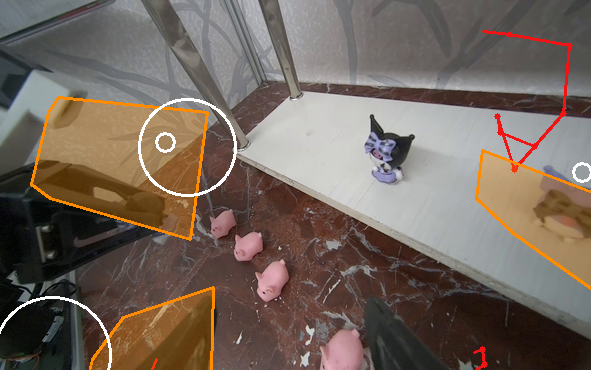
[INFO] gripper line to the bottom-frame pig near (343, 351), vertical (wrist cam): down: 12.4 cm
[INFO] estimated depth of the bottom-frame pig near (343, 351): 19.1 cm
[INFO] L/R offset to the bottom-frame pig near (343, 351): right: 5.3 cm
